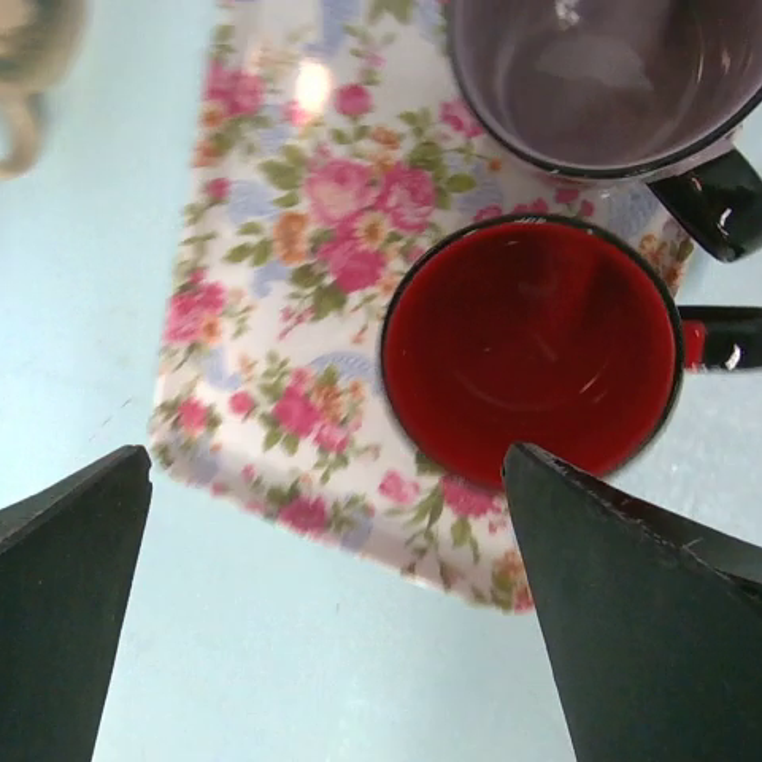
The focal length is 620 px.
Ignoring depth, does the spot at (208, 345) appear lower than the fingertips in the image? No.
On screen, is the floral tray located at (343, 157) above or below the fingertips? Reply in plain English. In the 2D image, the floral tray located at (343, 157) is above the fingertips.
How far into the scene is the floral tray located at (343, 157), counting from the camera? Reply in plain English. It's about 0.28 meters away.
